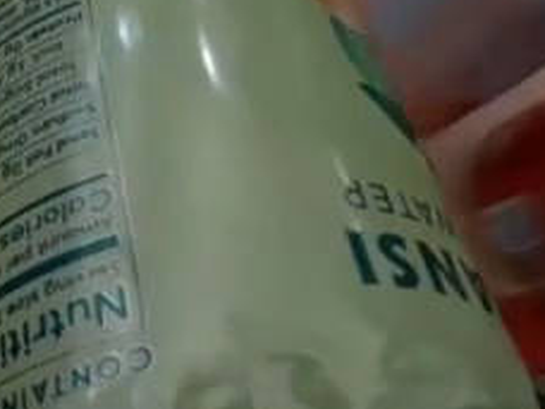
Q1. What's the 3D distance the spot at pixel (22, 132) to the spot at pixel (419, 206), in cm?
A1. 4.0

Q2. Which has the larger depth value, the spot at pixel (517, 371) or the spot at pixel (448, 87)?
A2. spot at pixel (448, 87)

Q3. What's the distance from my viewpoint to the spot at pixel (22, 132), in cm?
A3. 7.7

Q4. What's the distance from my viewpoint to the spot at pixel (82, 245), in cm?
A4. 6.8

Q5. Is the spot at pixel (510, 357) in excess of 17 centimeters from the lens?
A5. No.

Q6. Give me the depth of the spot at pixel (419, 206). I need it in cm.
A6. 8.0

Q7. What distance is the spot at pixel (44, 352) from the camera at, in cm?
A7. 6.3

